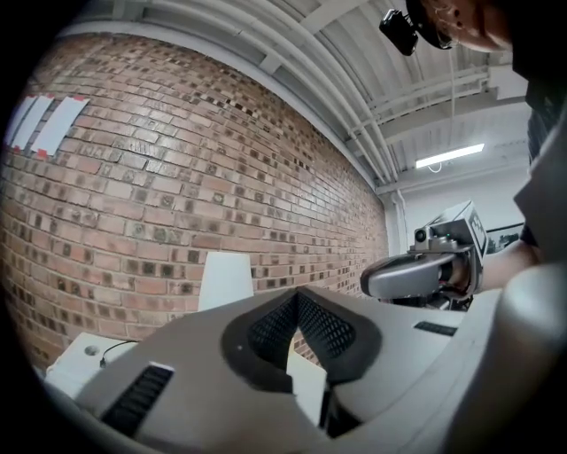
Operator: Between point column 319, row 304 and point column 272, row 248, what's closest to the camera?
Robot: point column 319, row 304
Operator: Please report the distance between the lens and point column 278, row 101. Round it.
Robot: about 0.86m
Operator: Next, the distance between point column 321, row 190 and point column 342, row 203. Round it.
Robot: about 0.36m
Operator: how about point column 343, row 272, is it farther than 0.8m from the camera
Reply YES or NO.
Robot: YES
